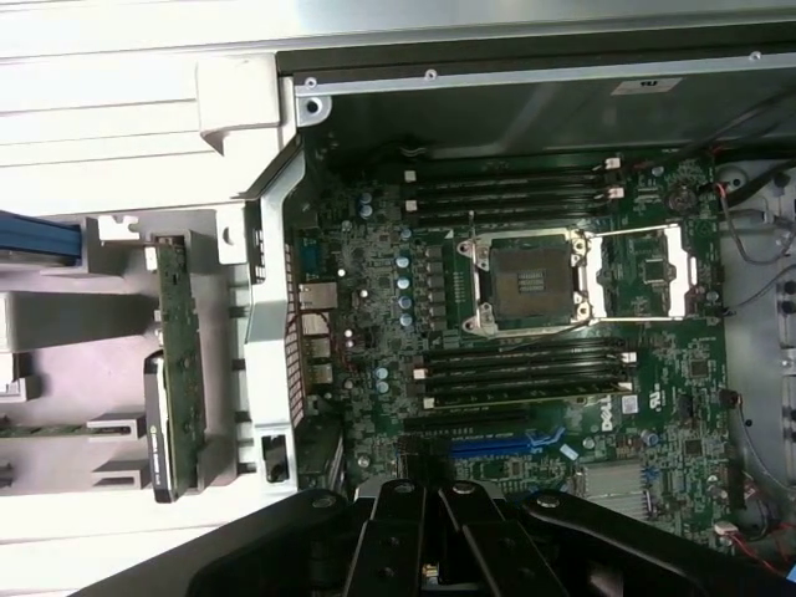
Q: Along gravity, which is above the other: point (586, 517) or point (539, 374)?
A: point (586, 517)
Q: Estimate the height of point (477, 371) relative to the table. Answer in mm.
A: 19 mm
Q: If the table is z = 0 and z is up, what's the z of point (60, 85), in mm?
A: 0 mm
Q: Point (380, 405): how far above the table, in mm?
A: 17 mm
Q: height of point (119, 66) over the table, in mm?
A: 0 mm
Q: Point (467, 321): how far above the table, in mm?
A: 19 mm
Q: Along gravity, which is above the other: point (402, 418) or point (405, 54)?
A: point (405, 54)
